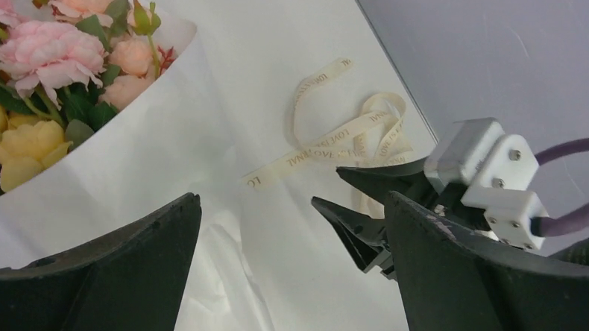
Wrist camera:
[request] Would an arrow drawn from the gripper pointing toward the bouquet located at column 67, row 65 aim to the right or left?
a) right
b) left
[reply] b
[request] If you listed the objects in the order a Hebrew reader scans a line, which comes first, the bouquet located at column 67, row 65 or the cream ribbon located at column 326, row 148?
a) the bouquet
b) the cream ribbon
[reply] b
[request] Pulled directly away from the camera, would the bouquet located at column 67, row 65 lead the way ahead of the cream ribbon located at column 326, row 148?
a) no
b) yes
[reply] a
